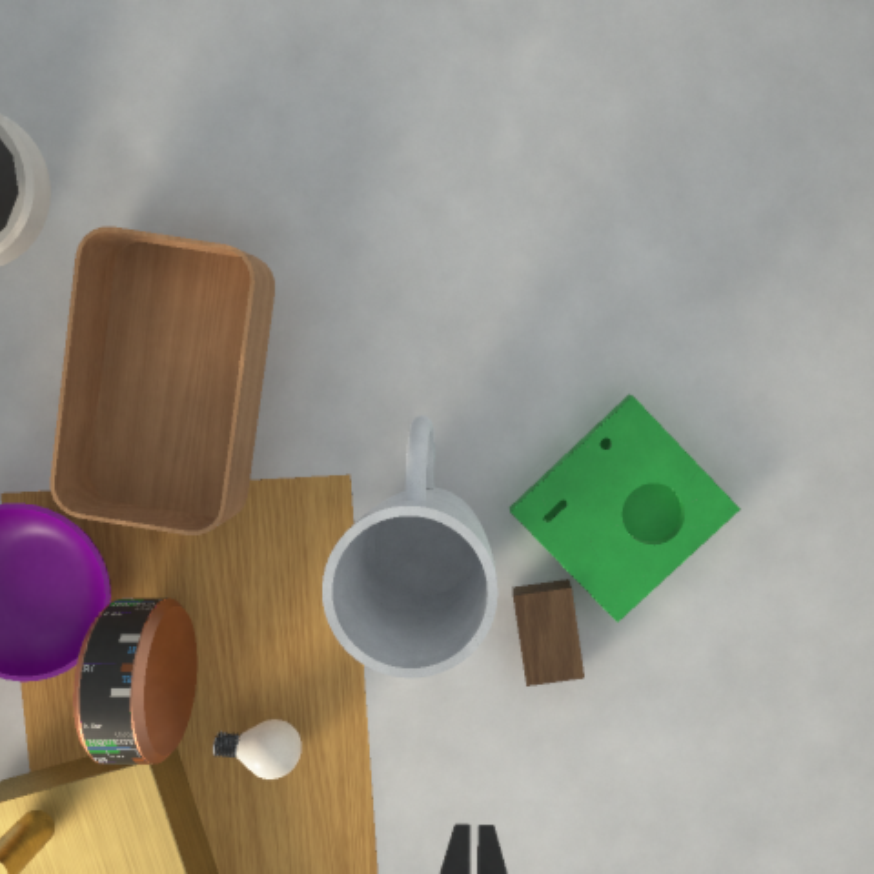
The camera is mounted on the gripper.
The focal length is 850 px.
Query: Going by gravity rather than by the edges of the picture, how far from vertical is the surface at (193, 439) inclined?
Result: 90 deg
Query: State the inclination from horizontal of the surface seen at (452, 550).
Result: 0 deg
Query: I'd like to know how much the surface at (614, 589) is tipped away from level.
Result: 0 deg
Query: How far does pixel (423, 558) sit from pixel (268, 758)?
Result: 14 cm
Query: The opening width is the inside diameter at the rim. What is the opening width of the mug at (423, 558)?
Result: 7 cm
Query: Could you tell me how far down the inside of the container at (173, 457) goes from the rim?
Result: 4 cm
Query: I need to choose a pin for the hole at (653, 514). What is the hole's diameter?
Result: 3 cm
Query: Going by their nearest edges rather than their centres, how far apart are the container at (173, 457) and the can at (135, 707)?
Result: 4 cm
